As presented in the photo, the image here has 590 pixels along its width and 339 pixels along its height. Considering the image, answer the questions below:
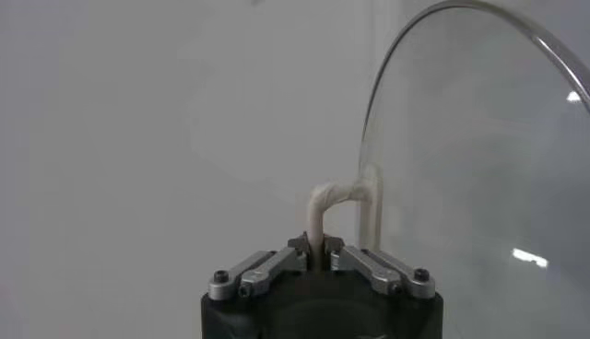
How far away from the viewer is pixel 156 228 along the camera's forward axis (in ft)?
2.039

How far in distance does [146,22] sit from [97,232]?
42.5cm

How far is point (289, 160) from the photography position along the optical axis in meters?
0.615

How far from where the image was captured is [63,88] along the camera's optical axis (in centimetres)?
57.2

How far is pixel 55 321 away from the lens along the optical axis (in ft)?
2.072

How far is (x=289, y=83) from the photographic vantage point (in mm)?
589

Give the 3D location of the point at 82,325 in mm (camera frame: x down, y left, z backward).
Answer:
(329, 454, -637)

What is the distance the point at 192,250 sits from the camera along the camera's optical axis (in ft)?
2.075

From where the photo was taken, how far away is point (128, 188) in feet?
1.988

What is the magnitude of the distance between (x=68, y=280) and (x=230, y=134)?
455 mm

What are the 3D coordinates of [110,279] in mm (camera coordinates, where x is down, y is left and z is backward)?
(228, 390, -629)

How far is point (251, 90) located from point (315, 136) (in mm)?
155

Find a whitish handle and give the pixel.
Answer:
(321,196)

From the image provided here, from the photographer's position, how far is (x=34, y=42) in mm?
558

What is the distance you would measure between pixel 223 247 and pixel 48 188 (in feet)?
1.198
